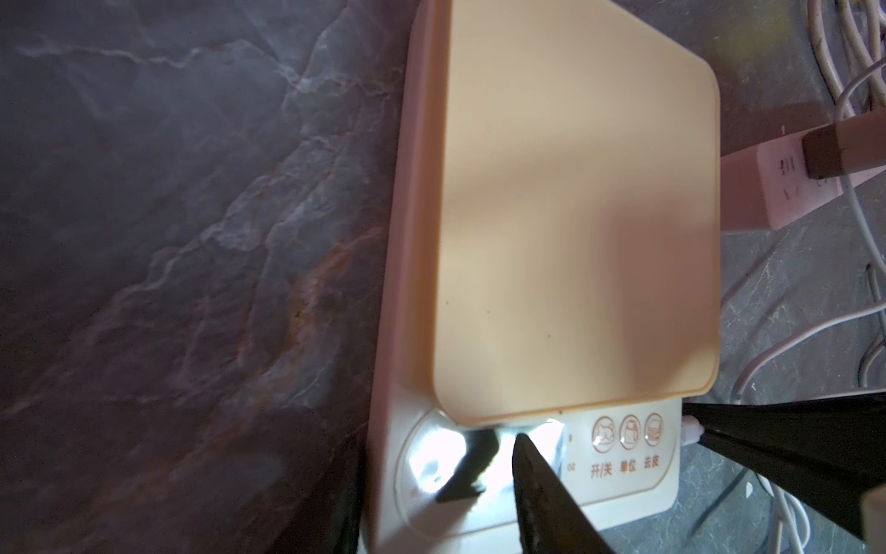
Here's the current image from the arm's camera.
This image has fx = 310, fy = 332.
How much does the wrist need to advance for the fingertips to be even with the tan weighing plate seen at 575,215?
39 millimeters

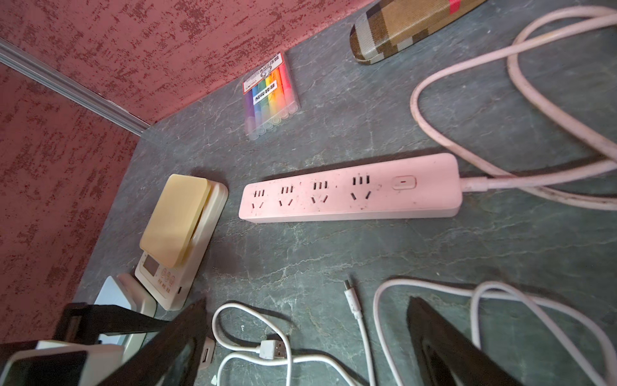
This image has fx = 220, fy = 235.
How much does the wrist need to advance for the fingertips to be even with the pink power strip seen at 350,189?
120 millimeters

